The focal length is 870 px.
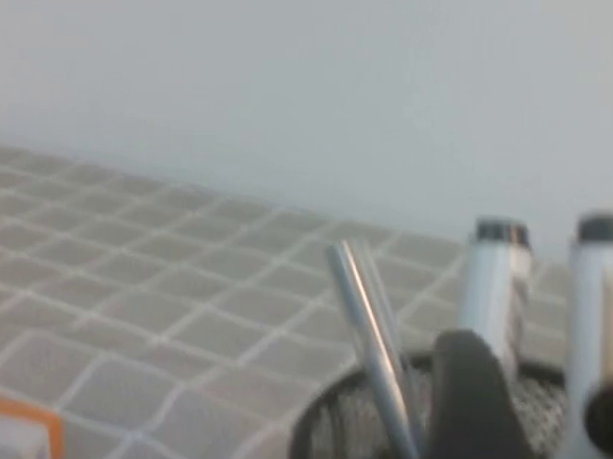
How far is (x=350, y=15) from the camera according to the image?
1.862 ft

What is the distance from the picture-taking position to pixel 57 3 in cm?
68.0

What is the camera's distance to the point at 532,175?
0.55 metres

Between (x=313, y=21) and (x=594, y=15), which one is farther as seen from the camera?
(x=313, y=21)

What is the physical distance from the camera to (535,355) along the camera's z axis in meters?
0.45

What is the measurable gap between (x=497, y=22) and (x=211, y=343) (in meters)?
0.26

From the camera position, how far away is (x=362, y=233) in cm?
59.9

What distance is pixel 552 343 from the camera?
46.6 cm

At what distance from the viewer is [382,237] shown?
59.2 centimetres

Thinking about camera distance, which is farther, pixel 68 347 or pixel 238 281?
pixel 238 281

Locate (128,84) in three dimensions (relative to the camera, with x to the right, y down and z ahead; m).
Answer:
(-0.137, -0.111, 0.674)

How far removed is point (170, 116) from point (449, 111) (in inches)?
8.72

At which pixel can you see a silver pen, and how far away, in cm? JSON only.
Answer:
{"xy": [360, 310], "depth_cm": 23.5}

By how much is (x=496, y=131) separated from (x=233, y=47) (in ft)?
0.64

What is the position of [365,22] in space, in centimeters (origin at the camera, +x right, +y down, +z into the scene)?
(3.8, -13.3, 56.5)

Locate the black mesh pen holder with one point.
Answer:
[339,455]

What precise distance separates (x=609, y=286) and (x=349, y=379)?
0.245ft

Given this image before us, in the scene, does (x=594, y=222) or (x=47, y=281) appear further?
(x=47, y=281)

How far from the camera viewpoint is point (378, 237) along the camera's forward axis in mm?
592
